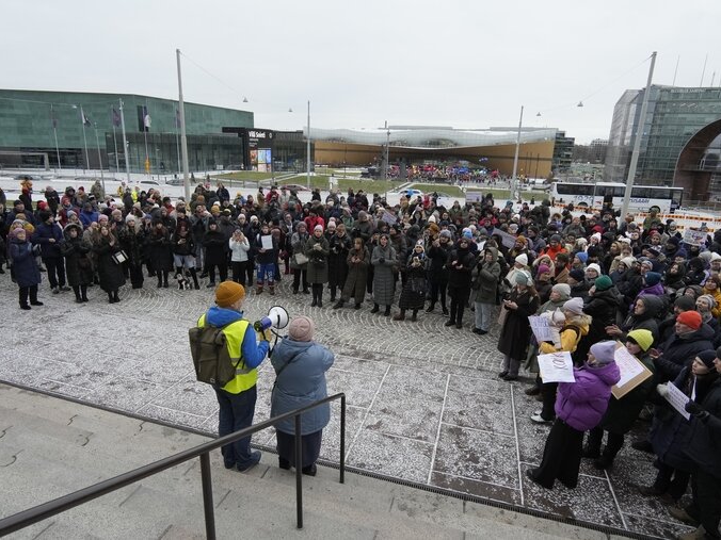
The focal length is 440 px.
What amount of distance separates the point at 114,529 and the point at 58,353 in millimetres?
4655

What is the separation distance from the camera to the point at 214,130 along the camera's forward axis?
77686 millimetres

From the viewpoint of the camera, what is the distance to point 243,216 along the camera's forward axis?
11162 millimetres

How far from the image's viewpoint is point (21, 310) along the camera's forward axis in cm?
864

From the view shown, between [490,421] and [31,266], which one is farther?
[31,266]

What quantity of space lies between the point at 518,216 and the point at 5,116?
7629 centimetres

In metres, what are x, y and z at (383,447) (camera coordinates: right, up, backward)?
(0.25, -1.96, -4.86)

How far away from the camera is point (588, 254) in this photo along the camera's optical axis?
986 cm

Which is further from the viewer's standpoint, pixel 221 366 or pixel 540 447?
pixel 540 447

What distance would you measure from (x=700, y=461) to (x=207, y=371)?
4.23m

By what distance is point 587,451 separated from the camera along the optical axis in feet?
16.1

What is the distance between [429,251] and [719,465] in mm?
6041

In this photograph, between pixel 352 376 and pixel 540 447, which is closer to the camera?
pixel 540 447

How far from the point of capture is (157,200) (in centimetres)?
1473

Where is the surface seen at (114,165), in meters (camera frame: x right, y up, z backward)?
(-34.12, 14.50, -60.36)

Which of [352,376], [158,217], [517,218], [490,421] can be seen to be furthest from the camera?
[517,218]

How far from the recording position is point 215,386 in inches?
152

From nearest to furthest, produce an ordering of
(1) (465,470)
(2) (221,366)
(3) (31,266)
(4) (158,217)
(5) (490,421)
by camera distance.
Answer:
1. (2) (221,366)
2. (1) (465,470)
3. (5) (490,421)
4. (3) (31,266)
5. (4) (158,217)

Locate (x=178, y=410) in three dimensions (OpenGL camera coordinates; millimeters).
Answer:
(-2244, -1735, -5382)

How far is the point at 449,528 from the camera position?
3633mm

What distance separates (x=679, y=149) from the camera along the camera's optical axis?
48.7 m

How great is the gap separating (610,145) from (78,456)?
3022 inches

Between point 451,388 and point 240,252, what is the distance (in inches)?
231
